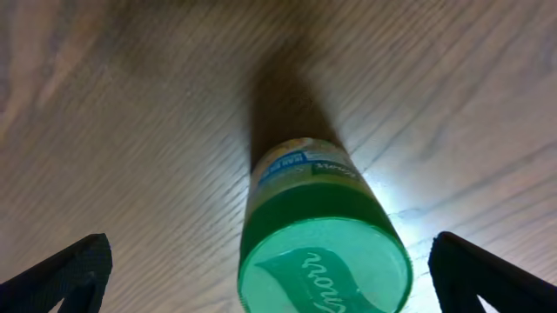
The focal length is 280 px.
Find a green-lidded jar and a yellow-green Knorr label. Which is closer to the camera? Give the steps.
Green-lidded jar: pixel (325, 261), depth ≈ 10.0 cm
Yellow-green Knorr label: pixel (305, 161), depth ≈ 13.4 cm
Depths: 10.0 < 13.4
Closer: green-lidded jar
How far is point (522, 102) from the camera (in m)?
0.165
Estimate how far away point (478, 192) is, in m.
0.188
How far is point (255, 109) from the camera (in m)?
0.165
